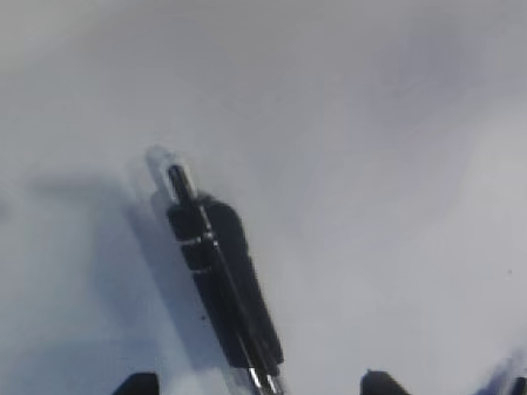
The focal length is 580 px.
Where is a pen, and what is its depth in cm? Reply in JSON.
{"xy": [205, 225], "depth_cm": 13.2}
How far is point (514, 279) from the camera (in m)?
0.169
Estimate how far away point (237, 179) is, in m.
0.140
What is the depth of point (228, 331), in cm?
14.0
